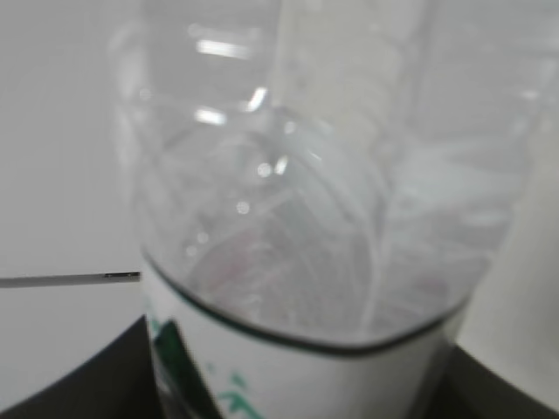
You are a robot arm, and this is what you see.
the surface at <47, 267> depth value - 0.33 m
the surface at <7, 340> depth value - 0.33 m
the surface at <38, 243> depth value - 0.33 m
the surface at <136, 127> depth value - 0.31 m
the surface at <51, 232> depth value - 0.33 m
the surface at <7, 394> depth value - 0.33 m
